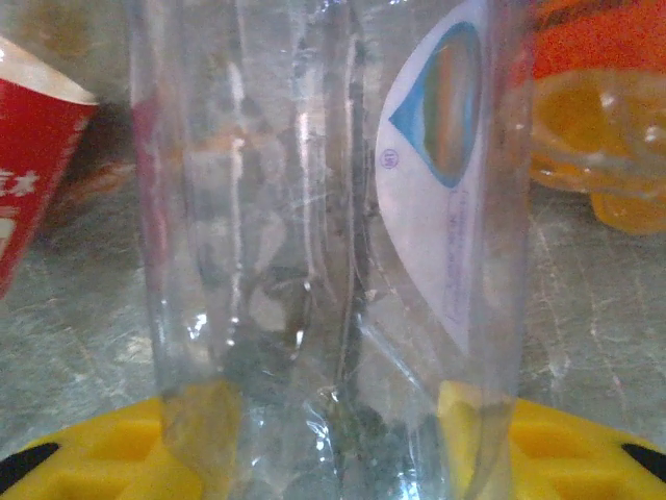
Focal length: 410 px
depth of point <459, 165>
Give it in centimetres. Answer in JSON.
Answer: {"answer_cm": 8.5}
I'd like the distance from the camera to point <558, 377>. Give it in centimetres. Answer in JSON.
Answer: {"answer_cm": 9.4}
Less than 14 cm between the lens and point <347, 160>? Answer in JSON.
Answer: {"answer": true}
